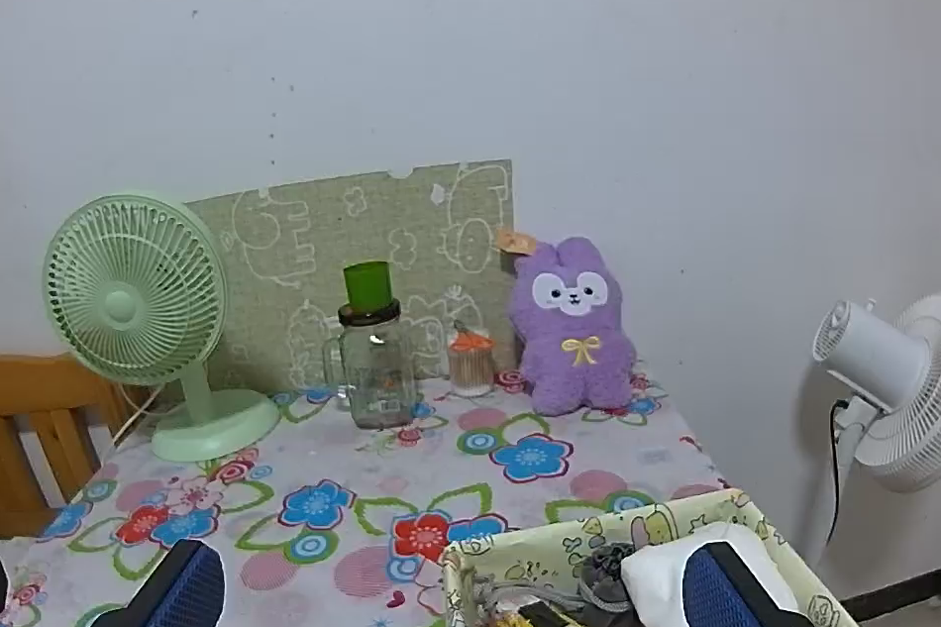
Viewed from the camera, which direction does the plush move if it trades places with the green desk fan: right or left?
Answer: left
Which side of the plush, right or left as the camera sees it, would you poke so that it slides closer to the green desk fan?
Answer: right
